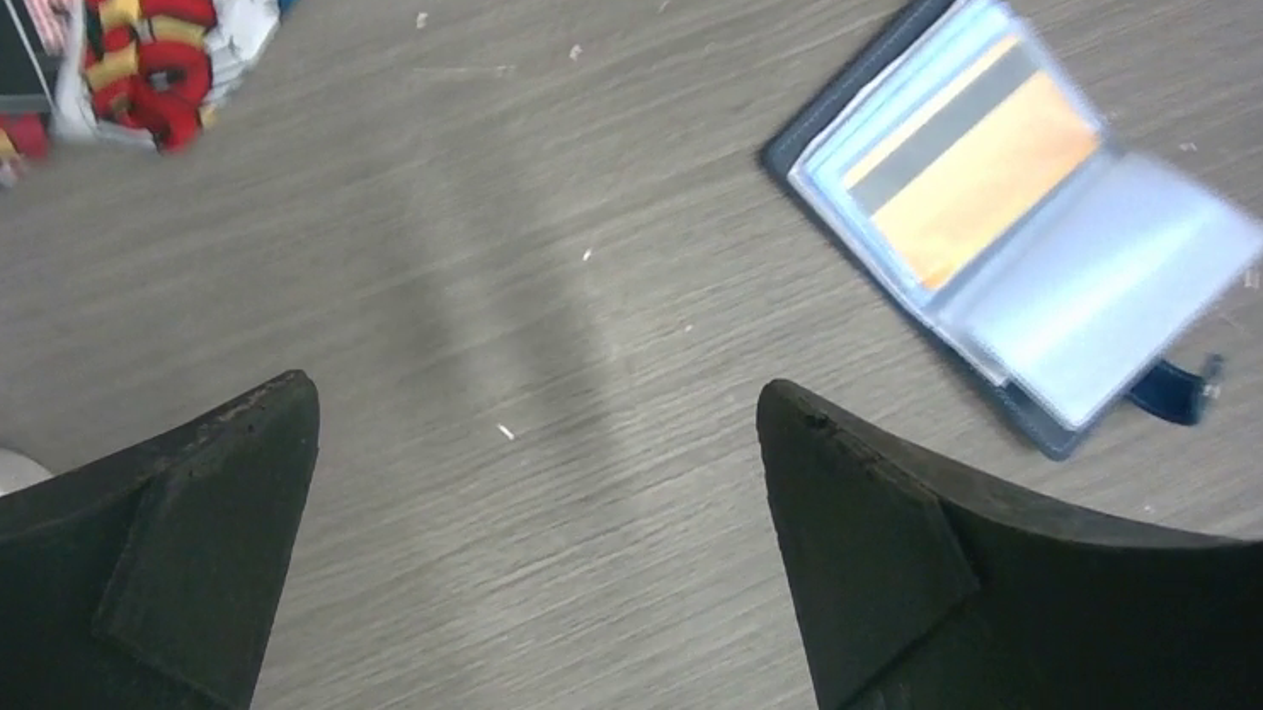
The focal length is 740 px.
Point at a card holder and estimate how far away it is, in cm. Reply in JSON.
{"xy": [1051, 310], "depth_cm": 25.2}
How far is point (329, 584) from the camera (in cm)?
25.6
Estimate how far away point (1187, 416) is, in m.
0.27
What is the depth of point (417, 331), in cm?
25.8
